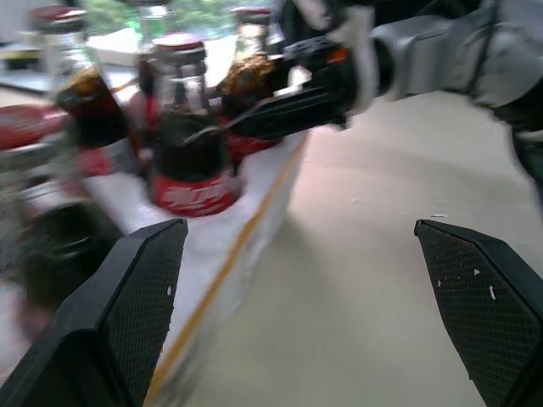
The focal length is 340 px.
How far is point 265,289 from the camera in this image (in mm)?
267

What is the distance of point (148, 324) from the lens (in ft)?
0.236

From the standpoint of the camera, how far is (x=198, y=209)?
0.661 feet

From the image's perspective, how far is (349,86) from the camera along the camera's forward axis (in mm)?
225

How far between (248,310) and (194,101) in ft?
0.510

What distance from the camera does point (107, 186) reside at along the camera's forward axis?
21.1 centimetres

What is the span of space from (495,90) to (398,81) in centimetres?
7.6

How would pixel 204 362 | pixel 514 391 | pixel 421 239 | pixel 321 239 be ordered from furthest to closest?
pixel 321 239
pixel 204 362
pixel 421 239
pixel 514 391

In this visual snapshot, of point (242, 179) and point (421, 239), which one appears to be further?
point (242, 179)

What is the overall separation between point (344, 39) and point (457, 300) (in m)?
0.193

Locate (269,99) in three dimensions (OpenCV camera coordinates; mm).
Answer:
(-2, -72, 227)

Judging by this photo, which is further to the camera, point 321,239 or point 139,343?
point 321,239

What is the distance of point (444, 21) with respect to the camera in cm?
23.9

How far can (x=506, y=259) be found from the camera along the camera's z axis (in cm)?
6.9

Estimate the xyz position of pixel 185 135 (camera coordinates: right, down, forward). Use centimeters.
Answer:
(-4.8, -3.9, 18.7)

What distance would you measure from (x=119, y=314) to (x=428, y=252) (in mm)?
81

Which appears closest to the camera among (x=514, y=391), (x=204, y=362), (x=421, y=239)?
(x=514, y=391)

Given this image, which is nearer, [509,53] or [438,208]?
[509,53]

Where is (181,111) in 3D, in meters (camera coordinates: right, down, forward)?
(-0.049, -0.051, 0.181)

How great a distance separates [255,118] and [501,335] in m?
0.189

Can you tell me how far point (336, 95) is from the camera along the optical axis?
0.225 metres

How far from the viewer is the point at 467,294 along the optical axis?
0.251 feet
